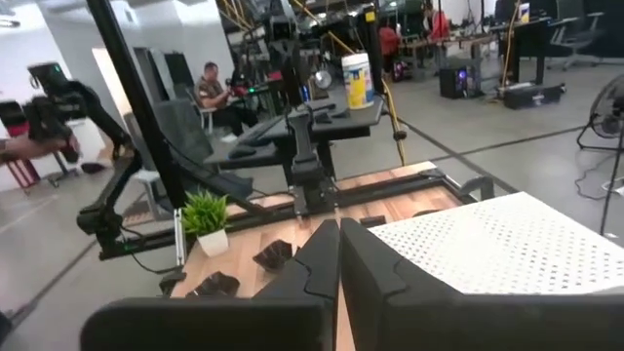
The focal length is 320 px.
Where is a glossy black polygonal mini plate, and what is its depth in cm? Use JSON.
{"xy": [274, 256], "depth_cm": 69.0}
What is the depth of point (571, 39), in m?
3.980
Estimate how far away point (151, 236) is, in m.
0.918
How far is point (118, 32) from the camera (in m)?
0.705
